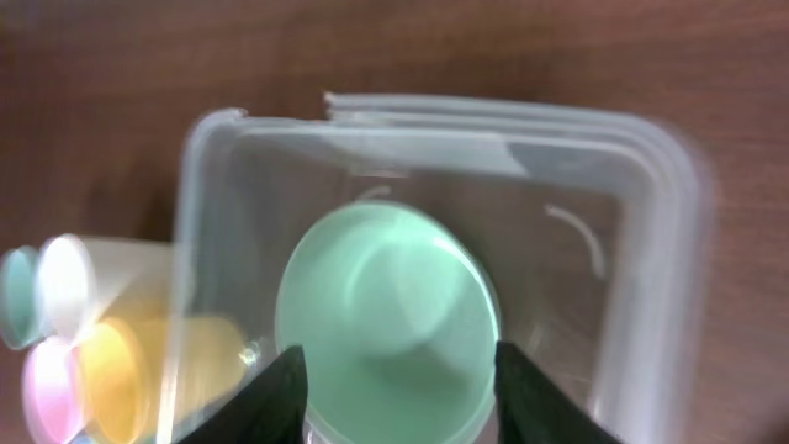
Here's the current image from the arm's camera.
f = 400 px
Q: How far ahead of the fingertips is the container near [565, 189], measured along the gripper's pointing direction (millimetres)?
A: roughly 110 mm
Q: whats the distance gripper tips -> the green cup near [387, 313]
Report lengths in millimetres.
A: roughly 130 mm
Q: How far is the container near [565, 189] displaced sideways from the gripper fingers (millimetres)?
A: 83 mm right
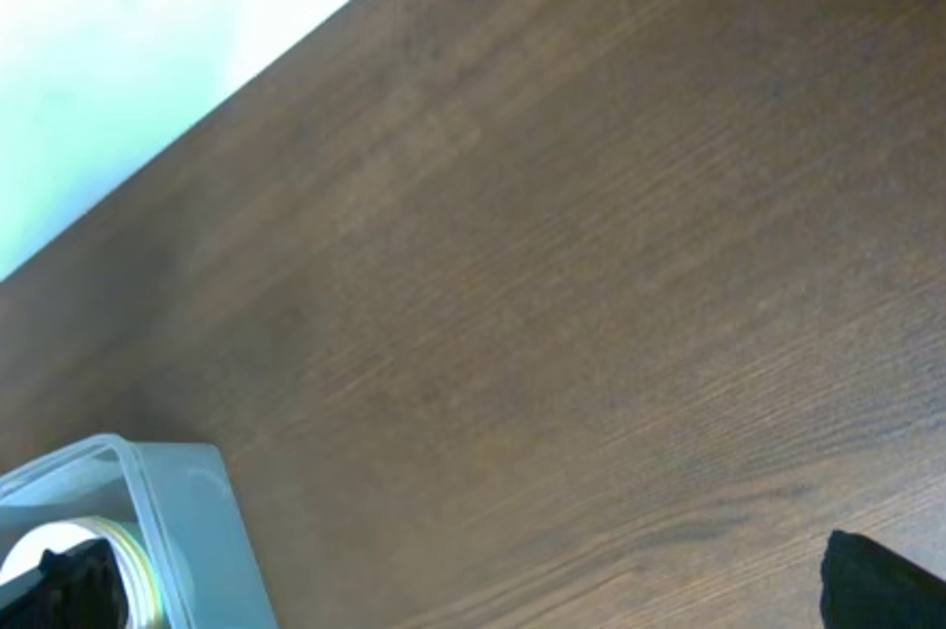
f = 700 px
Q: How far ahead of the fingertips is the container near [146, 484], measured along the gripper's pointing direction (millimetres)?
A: roughly 246 mm
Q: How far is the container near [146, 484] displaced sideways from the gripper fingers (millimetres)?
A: 177 mm left
